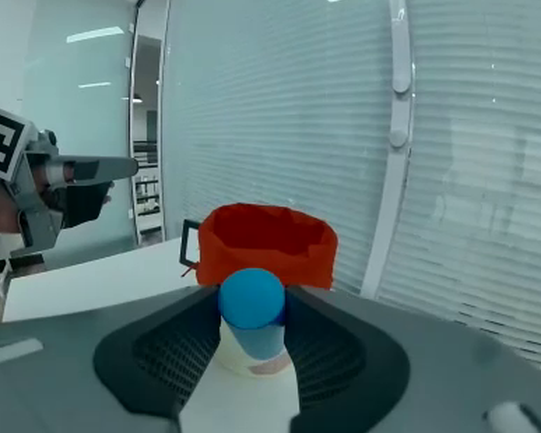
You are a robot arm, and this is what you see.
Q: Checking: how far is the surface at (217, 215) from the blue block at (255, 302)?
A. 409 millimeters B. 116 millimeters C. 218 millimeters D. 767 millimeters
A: C.
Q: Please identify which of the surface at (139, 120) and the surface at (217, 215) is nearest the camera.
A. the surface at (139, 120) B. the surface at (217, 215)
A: B.
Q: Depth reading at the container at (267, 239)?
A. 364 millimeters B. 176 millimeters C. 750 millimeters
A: A.
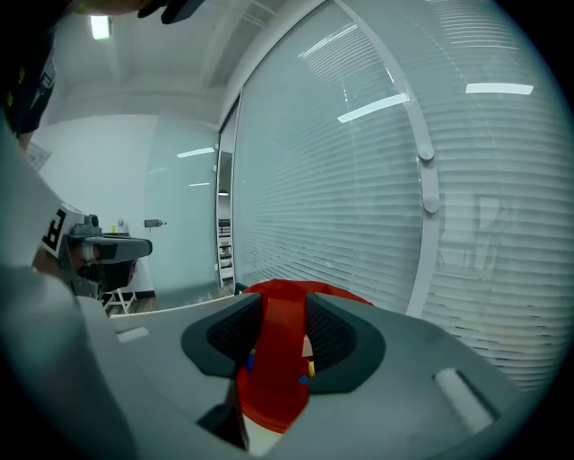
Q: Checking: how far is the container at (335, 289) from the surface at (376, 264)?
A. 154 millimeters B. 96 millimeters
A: A.
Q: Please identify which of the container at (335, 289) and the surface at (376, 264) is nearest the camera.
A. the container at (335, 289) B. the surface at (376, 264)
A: A.
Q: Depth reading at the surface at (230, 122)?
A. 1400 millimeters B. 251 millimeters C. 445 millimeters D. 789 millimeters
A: A.
